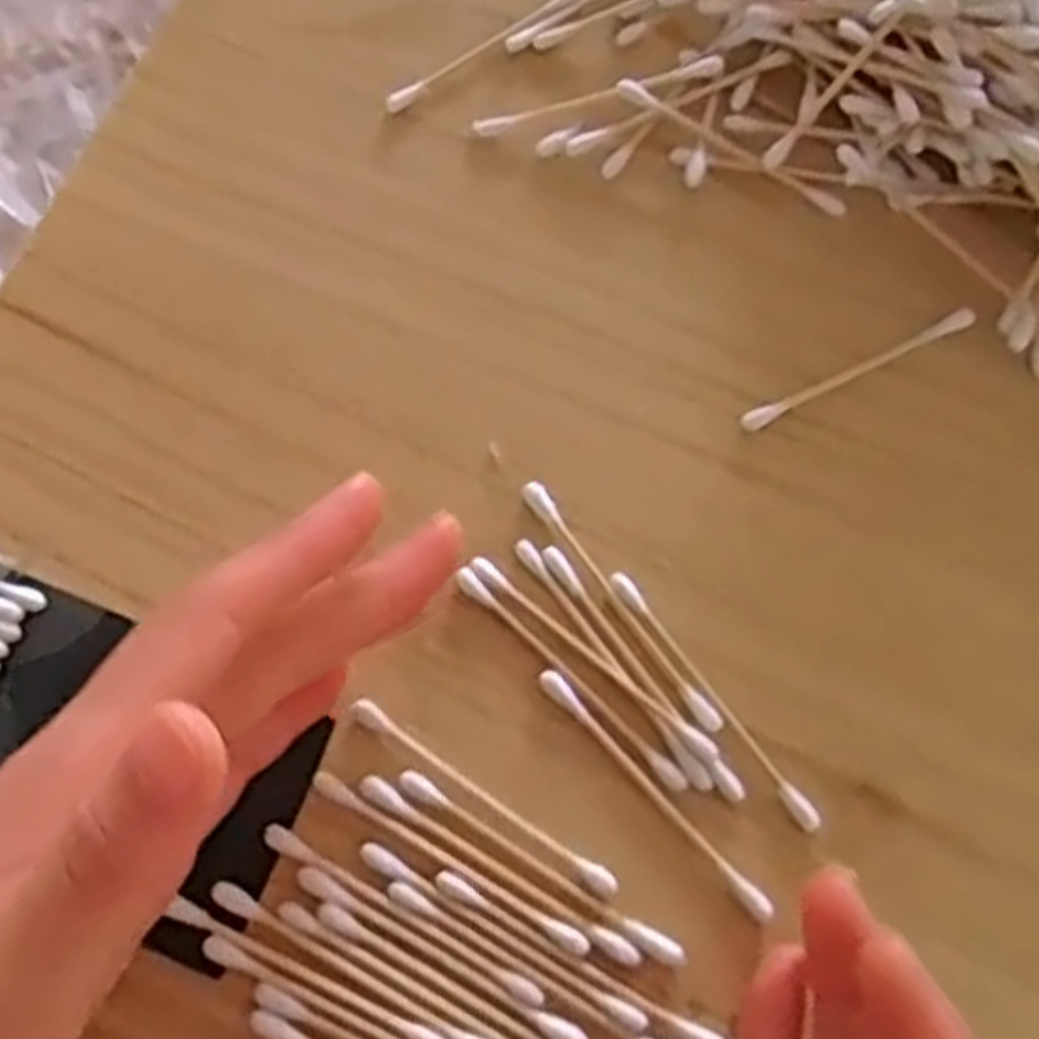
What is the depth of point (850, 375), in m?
0.322
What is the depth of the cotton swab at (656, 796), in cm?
28.6
